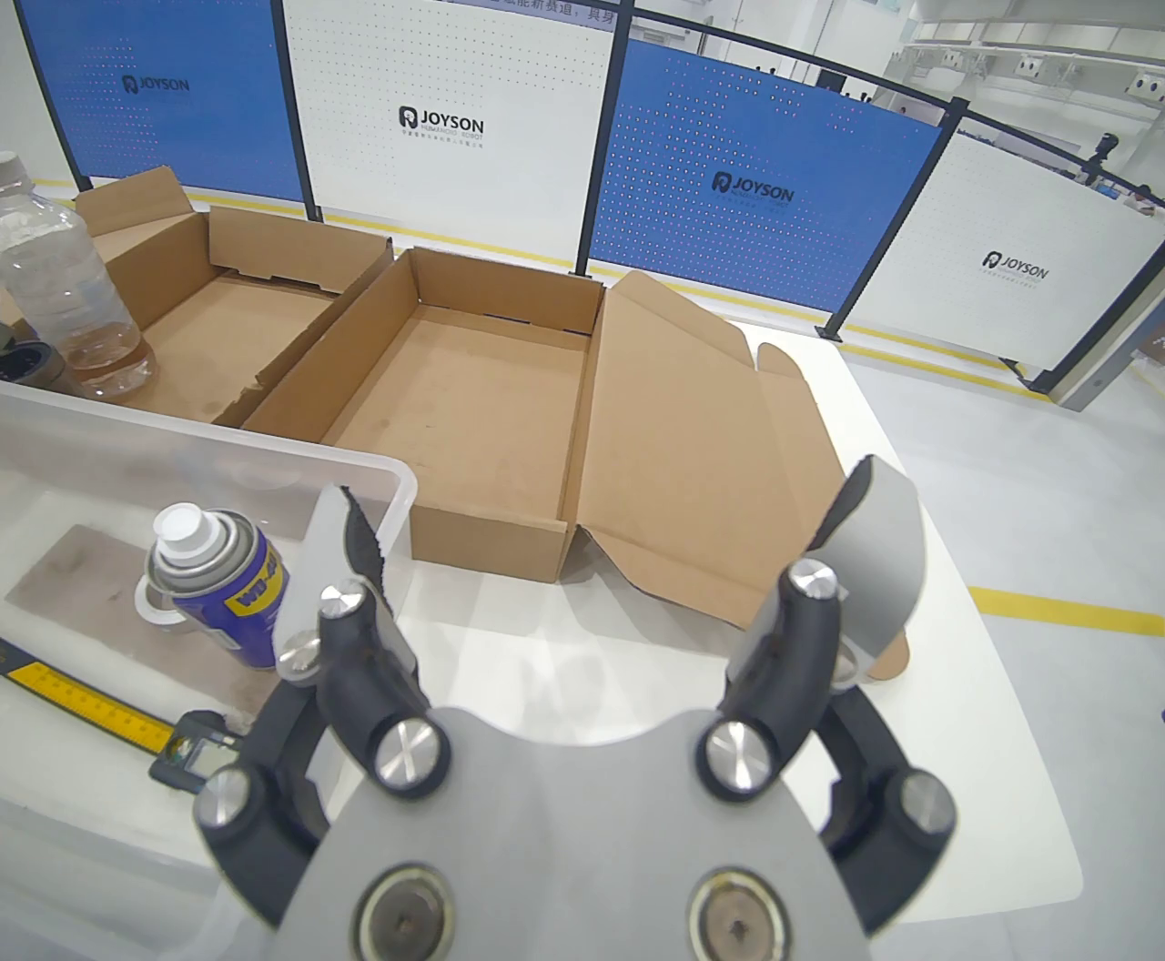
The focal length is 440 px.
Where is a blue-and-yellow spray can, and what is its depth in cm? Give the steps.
Position in the image: (224, 577)
Edge pixels: (192, 620), (262, 532)
Apparent size = sqrt((262 - 192)**2 + (620 - 532)**2) = 112 px
True size ~ 4.6 cm
Distance = focal length * true size / apparent size = 440 * 4.6 / 112 = 18.1 cm
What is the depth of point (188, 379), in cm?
36.5
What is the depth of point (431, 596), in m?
0.28
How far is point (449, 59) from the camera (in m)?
1.78
